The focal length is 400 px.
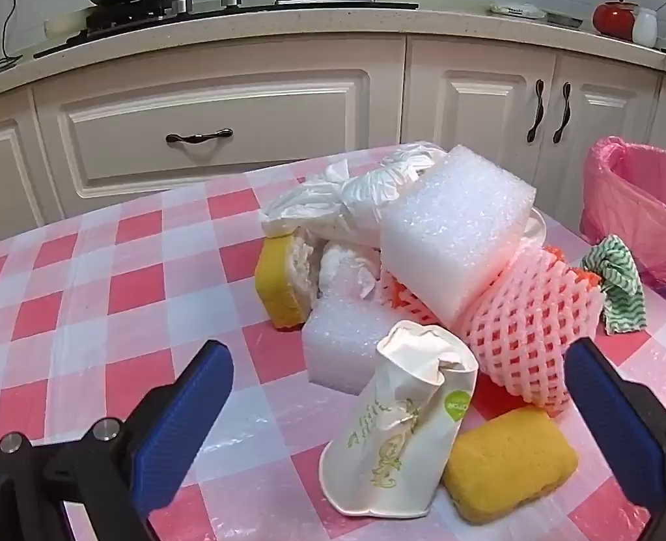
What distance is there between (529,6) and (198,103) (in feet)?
3.22

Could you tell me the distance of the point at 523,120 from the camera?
67.0cm

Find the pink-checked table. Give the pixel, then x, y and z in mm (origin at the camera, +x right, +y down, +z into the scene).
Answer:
(76, 298), at (-247, 32, 327)

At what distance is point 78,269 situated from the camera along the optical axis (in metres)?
0.36

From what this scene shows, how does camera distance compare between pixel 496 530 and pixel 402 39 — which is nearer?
pixel 496 530

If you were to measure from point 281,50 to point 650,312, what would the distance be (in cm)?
62.6

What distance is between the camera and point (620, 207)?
1.059 feet

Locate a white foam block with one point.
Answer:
[454,226]

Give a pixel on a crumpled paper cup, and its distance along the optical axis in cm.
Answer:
(402, 428), 16.5 cm

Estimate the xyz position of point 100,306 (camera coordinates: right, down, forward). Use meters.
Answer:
(-0.211, 0.037, 0.318)

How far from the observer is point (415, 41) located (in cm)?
57.9

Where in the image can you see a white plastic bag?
(349, 200)

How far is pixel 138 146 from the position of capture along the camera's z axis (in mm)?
674

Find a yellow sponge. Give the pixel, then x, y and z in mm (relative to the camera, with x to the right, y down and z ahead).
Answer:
(509, 461), at (83, 97, 169)

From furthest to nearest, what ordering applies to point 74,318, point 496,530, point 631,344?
point 74,318
point 631,344
point 496,530

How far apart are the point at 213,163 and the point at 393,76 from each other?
1.187ft

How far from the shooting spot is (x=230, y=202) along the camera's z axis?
0.45m

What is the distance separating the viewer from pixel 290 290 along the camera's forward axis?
0.27 m

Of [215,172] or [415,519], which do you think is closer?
[415,519]

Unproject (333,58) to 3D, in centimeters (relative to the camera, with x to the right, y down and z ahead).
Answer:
(-0.9, -34.5, 59.4)

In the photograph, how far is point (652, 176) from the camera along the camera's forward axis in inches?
16.48

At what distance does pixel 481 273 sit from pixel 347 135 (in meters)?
0.56
